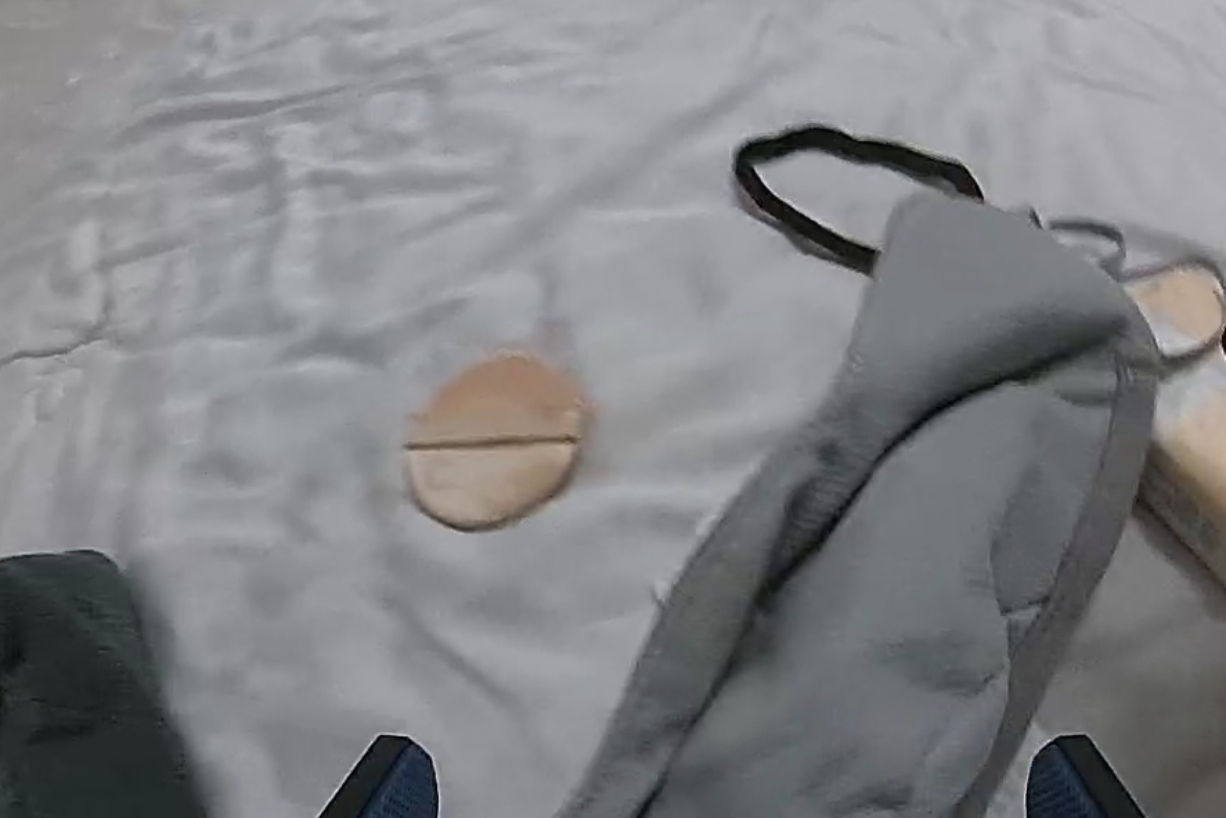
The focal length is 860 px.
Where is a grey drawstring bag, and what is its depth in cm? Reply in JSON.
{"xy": [830, 683], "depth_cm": 15.0}
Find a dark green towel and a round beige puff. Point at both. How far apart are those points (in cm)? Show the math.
Dark green towel: pixel (56, 738), depth ≈ 17.0 cm
Round beige puff: pixel (498, 461), depth ≈ 22.1 cm
Difference in the image plane ≈ 13.8 cm
Depth difference = 22.1 - 17.0 = 5.1 cm
Straight-line distance = √(difference in the image plane² + depth difference²) = √(13.8² + 5.1²) = 14.7 cm
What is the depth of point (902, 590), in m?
0.153
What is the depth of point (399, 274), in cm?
26.7
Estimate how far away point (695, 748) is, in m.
0.157
